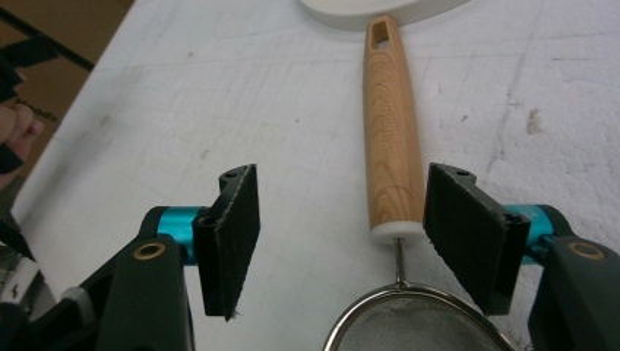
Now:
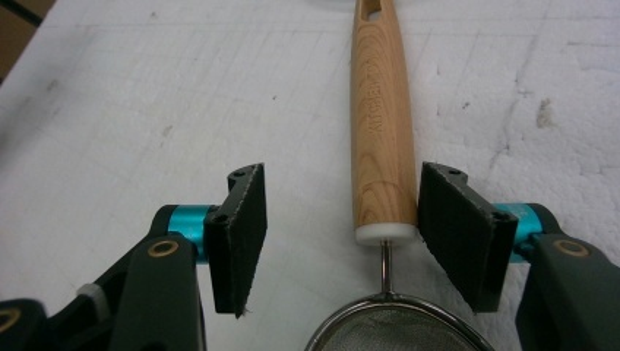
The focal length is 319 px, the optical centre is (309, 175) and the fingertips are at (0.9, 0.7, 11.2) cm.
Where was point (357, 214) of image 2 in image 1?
[373, 215]
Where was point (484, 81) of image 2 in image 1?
[480, 96]
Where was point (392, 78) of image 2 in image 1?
[400, 97]
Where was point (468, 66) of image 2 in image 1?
[465, 84]
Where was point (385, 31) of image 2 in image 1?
[393, 57]
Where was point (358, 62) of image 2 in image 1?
[370, 84]
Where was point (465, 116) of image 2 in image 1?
[464, 127]
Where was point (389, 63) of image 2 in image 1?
[397, 84]
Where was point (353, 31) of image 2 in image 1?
[364, 59]
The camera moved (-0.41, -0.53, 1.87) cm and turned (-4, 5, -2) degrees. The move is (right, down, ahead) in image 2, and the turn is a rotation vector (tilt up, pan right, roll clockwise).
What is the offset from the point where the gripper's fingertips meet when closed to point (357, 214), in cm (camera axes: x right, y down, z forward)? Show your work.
Same point in image 1: (373, 215)
Lens distortion: small
With the camera's turn undone = (373, 215) rotated by (4, -5, 2) degrees = (343, 194)
Parallax in y = 194 - 214 = -20 px
Pixels from centre = 194 - 175 = 19 px
Depth = (focal length * move down - pixels from centre * move ahead) / parallax = (319 * (-0.53) - 19 * 1.87) / (-20) = (-169.07 - 35.53) / (-20) = -204.6 / (-20) = 10.2 cm
Right of the camera = (x - centre x) * depth / focal length = (357 - 309) * 10.2 / 319 = 1.5 cm
Down from the camera = (y - centre y) * depth / focal length = (214 - 175) * 10.2 / 319 = 1.2 cm
From the fingertips = (right, down, depth) - fingertips = (1.5, 1.2, 10.2) - (0.9, 0.7, 11.2) = (0.6, 0.5, -1.0) cm
Between the fingers? yes
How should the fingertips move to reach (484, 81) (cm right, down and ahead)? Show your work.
Same point in image 1: (480, 96)
Lens distortion: small
With the camera's turn undone = (480, 96) rotated by (4, -5, 2) degrees = (451, 81)
Parallax in x = 451 - 484 = -33 px
Pixels from centre = 451 - 309 = 142 px
Depth = (focal length * move right - pixels from centre * move ahead) / parallax = (319 * (-0.41) - 142 * 1.87) / (-33) = (-130.79 - 265.54) / (-33) = -396.33 / (-33) = 12.0 cm
Right of the camera = (x - centre x) * depth / focal length = (484 - 309) * 12.0 / 319 = 6.6 cm
Down from the camera = (y - centre y) * depth / focal length = (81 - 175) * 12.0 / 319 = -3.5 cm
From the fingertips = (right, down, depth) - fingertips = (6.6, -3.5, 12.0) - (0.9, 0.7, 11.2) = (5.7, -4.2, 0.8) cm
Between the fingers? no
